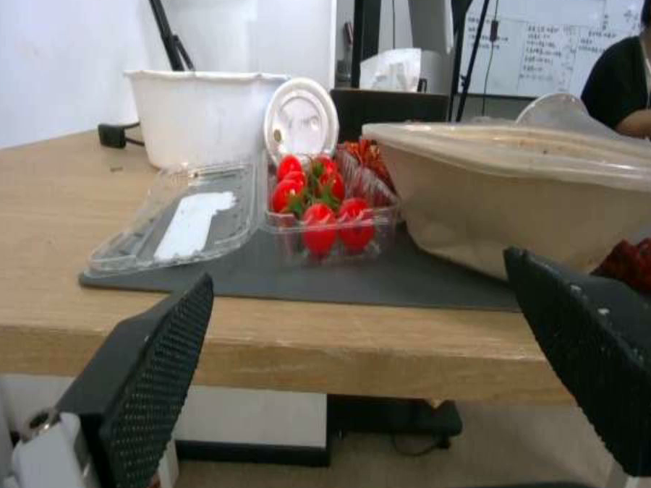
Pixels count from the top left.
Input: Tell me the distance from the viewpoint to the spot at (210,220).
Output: 30.1 cm.
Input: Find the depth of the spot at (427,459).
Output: 107.7 cm.
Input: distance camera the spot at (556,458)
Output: 109.2 cm.
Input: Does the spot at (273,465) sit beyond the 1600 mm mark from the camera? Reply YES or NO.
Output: NO.
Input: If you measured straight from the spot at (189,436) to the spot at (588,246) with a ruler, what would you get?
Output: 108.0 cm.
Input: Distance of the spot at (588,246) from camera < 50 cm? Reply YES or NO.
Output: YES.
